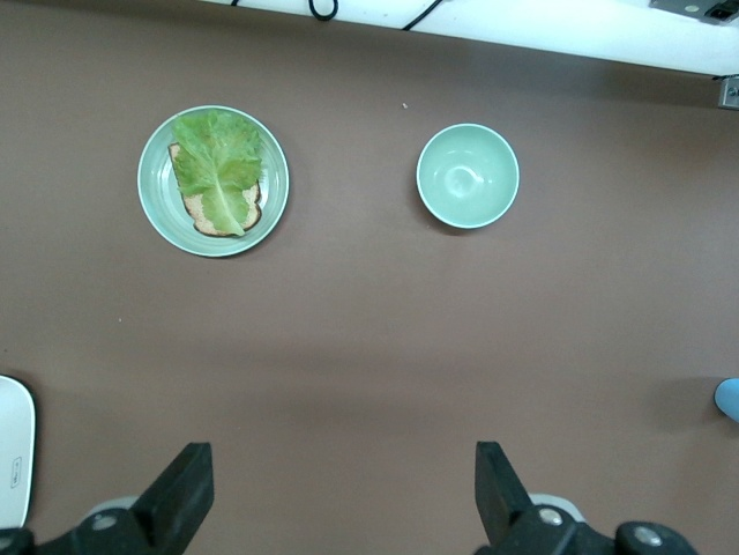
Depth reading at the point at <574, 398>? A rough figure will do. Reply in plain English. The distance from the camera to the point at <574, 398> is 655 mm.
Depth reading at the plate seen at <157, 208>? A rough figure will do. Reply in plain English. The distance from the camera to the plate seen at <157, 208> is 599 mm.
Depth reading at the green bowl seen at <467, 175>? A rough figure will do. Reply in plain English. The distance from the camera to the green bowl seen at <467, 175> is 618 mm.
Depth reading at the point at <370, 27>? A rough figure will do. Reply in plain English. The distance from the camera to the point at <370, 27> is 618 mm.
